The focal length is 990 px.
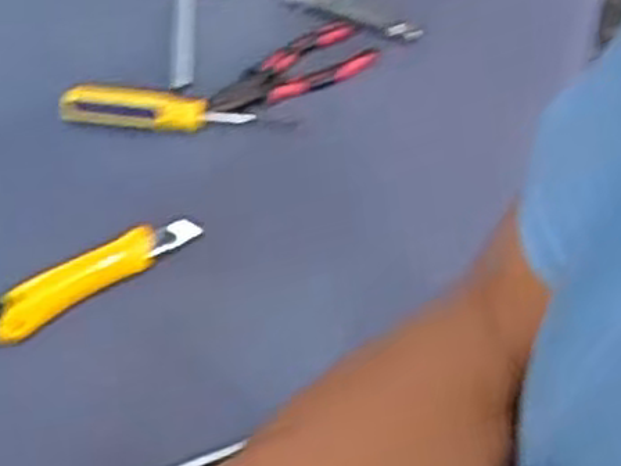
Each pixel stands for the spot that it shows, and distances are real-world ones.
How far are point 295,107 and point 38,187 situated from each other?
22.4 cm

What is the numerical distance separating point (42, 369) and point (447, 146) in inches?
14.69

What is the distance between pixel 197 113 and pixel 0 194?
0.574 ft

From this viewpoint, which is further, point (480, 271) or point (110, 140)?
point (110, 140)

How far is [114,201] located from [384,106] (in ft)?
0.783

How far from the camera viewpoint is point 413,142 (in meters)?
0.831

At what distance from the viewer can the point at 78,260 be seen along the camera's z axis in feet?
2.543

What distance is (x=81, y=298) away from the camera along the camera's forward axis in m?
0.770

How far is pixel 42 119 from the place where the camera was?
848 millimetres

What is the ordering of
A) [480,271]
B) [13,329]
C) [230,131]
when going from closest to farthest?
1. [480,271]
2. [13,329]
3. [230,131]

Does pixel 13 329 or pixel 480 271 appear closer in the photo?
pixel 480 271

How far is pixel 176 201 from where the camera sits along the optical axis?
0.801 meters

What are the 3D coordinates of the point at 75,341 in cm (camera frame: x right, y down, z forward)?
(-18.1, 8.4, 76.7)

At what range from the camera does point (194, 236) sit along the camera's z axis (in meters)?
0.788

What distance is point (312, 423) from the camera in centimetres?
39.3

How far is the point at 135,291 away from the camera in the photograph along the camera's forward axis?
0.779 meters

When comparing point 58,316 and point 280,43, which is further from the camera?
point 280,43

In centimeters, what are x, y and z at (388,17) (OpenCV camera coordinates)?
(6.9, -19.1, 87.4)

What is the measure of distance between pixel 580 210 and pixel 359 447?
0.126 meters

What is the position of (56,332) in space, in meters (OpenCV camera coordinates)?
(-0.195, 0.076, 0.762)

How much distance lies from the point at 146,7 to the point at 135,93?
10.8cm

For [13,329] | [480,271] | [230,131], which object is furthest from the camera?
[230,131]

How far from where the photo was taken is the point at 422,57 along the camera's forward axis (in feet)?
2.820
